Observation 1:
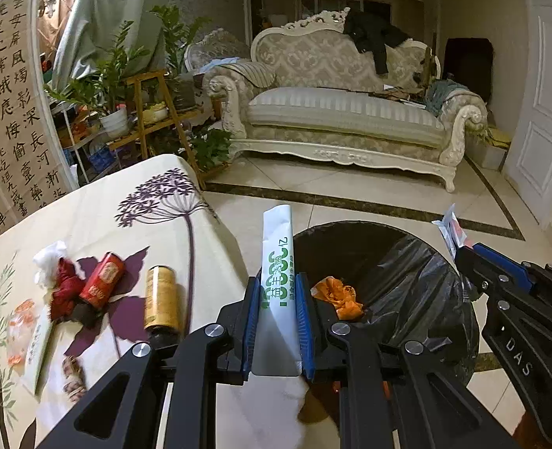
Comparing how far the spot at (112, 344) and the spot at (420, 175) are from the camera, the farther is the spot at (420, 175).
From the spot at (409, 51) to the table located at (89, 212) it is 225cm.
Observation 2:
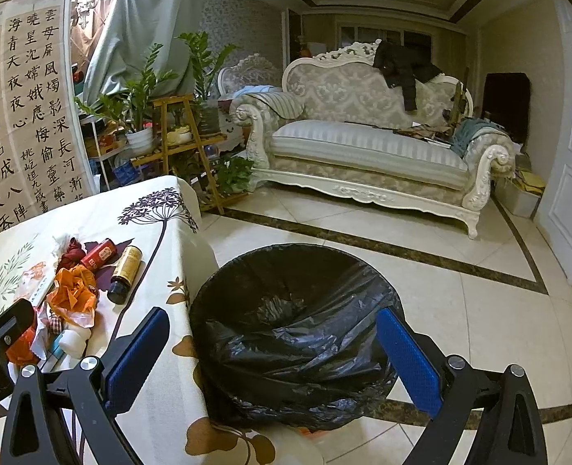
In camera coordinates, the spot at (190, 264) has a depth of 30cm.
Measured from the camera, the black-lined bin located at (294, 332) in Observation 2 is 36cm away.
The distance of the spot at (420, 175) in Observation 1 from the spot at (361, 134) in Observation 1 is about 59cm.
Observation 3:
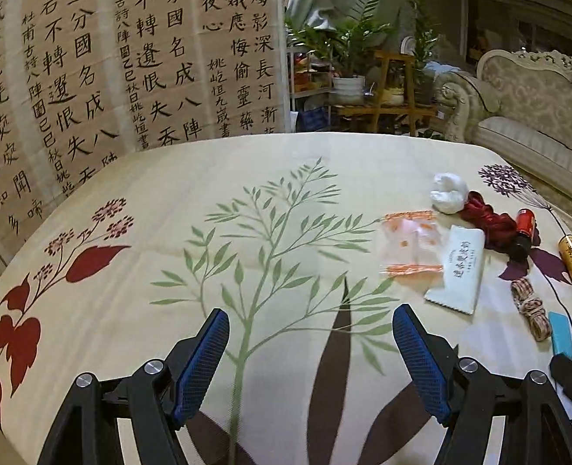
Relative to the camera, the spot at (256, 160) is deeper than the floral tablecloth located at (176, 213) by 8cm.
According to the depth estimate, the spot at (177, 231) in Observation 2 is 32cm from the camera.
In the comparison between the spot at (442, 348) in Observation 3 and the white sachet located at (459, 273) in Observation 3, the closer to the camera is the spot at (442, 348) in Observation 3.
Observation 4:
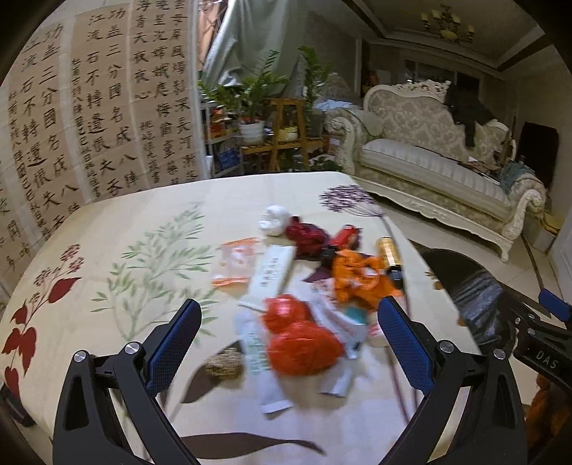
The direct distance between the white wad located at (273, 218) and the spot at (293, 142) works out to 112cm.
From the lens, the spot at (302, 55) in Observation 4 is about 132cm away.
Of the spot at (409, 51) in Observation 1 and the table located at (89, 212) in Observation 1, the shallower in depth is the table located at (89, 212) in Observation 1.
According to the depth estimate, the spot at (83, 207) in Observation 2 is 40cm from the camera.
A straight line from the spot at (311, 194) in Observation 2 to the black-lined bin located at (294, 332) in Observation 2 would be 148cm long.
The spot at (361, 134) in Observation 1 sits 134cm from the camera.
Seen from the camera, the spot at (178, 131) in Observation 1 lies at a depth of 114cm.
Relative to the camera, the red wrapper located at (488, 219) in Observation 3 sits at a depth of 20cm.
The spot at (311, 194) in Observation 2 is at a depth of 177cm.
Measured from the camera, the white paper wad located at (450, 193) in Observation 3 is 22cm away.
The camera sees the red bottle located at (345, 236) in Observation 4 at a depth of 27cm.
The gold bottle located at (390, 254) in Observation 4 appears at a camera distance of 24cm.
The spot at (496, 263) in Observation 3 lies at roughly 18cm from the camera.
